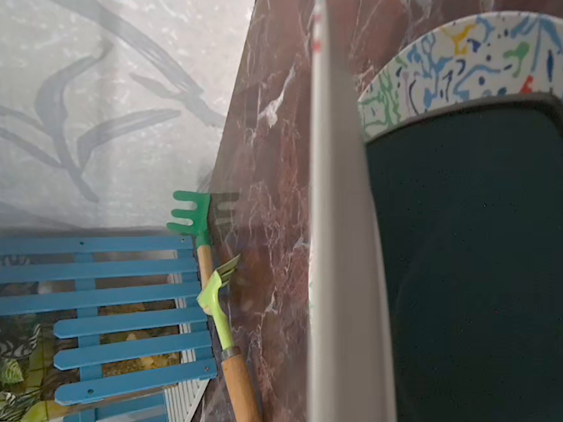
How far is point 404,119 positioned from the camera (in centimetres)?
22.1

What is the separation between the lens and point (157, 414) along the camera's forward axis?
0.804m

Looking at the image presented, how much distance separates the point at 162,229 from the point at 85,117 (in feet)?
0.641

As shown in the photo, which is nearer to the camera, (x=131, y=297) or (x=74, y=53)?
(x=74, y=53)

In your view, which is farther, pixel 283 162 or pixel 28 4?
pixel 28 4

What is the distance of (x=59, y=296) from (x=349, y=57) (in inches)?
18.39

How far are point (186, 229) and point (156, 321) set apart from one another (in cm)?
11.7

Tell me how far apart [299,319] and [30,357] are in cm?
35.2

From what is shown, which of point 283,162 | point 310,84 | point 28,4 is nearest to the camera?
point 310,84

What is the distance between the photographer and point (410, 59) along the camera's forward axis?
0.690 ft

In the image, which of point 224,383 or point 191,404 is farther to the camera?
point 191,404

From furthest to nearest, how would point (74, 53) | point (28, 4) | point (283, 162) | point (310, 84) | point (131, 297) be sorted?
point (131, 297) → point (74, 53) → point (28, 4) → point (283, 162) → point (310, 84)

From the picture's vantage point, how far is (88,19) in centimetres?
46.8

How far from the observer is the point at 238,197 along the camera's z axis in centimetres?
48.9

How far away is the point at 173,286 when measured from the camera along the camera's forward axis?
25.02 inches

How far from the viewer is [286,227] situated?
1.232ft

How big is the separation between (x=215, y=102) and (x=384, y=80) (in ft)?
1.141

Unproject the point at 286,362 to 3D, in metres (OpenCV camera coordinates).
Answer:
(0.007, 0.125, 0.380)

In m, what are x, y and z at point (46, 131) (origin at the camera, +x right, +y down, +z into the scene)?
(-0.243, -0.076, 0.545)

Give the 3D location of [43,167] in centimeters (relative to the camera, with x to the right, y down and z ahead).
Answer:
(-26.2, -4.2, 57.6)

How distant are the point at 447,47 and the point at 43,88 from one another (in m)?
0.444

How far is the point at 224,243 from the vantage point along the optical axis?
1.774 ft

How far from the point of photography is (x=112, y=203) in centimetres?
63.5
